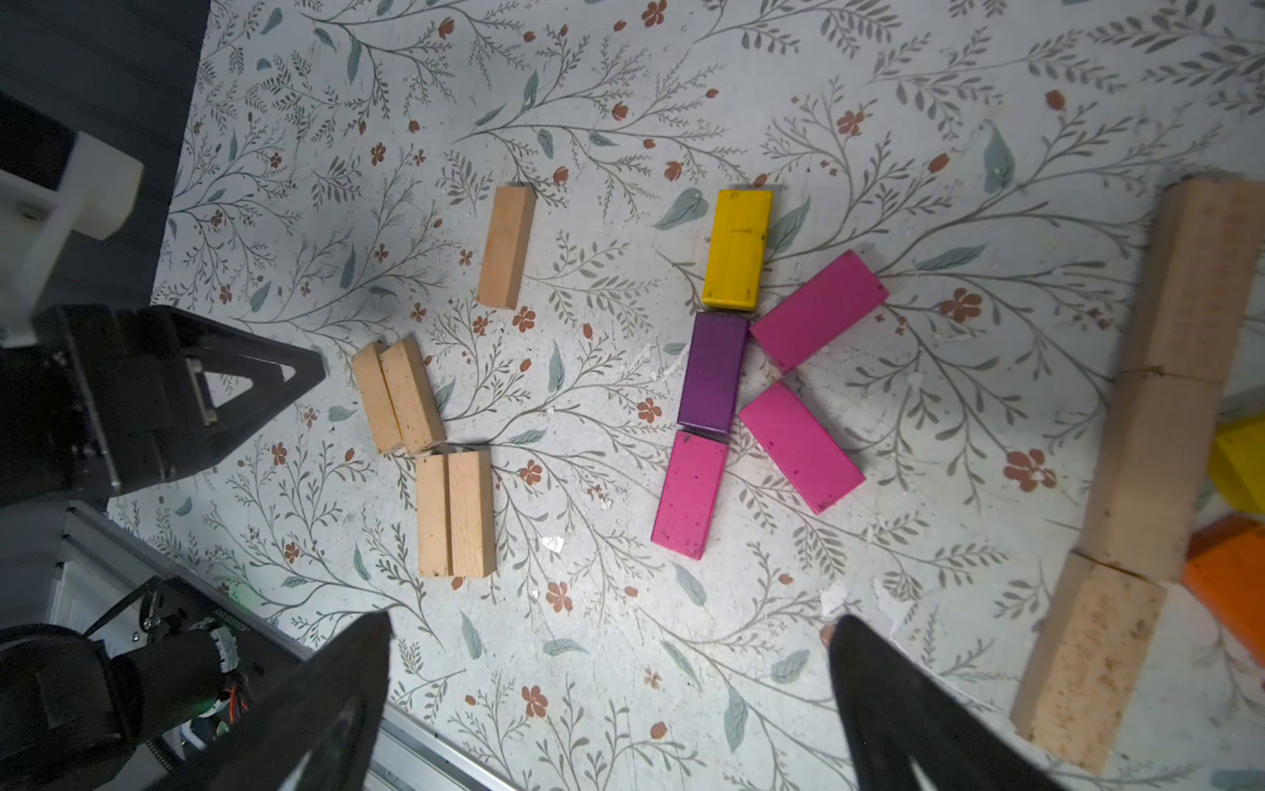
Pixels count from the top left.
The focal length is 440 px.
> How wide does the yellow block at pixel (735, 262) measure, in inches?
It's about 1.1 in across.
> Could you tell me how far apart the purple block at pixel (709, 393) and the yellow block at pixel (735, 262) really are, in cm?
They're about 6.8 cm apart.
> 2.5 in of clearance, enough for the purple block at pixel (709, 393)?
Yes
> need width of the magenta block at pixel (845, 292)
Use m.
I'd estimate 0.030 m.
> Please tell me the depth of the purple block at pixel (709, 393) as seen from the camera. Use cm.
It's 24.1 cm away.
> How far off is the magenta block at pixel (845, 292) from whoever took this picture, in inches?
Depth: 8.7 in.
